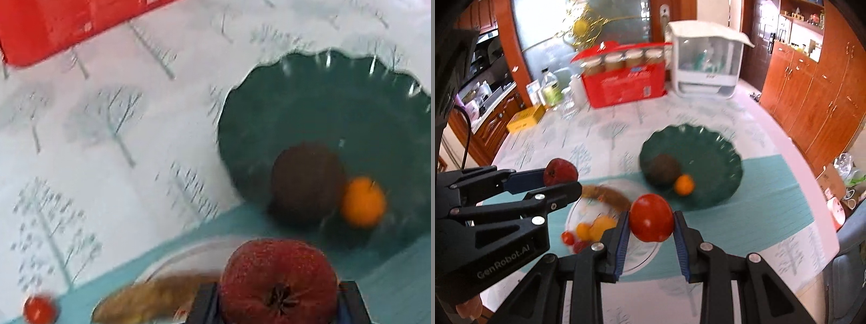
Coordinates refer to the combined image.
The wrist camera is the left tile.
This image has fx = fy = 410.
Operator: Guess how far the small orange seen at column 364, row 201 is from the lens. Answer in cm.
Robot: 32.8cm.
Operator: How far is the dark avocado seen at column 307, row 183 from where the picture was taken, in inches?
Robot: 12.2in.
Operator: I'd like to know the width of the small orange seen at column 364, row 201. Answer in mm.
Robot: 39mm.
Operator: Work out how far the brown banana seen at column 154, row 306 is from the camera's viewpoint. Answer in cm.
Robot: 27.8cm.
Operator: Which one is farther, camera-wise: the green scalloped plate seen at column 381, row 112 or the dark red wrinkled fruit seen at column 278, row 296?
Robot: The green scalloped plate.
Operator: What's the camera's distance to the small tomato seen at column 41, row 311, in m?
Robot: 0.275m.
